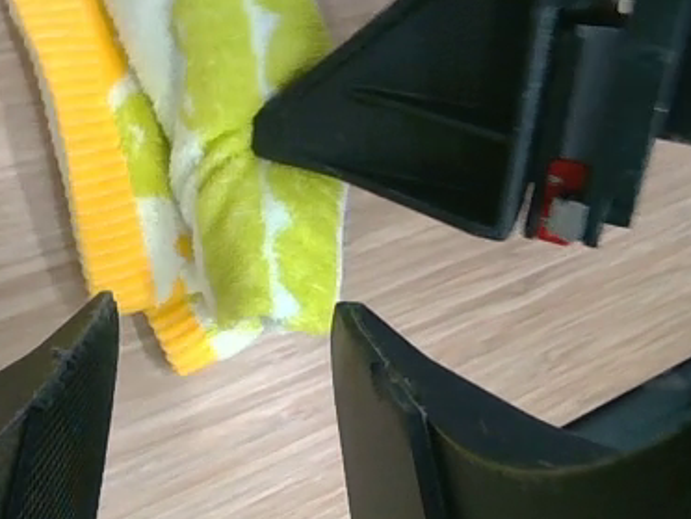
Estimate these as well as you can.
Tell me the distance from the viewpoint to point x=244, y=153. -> Looks like 20.1 cm.
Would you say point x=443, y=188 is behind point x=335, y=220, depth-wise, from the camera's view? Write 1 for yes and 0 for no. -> 0
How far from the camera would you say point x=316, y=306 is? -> Estimated at 20.4 cm.
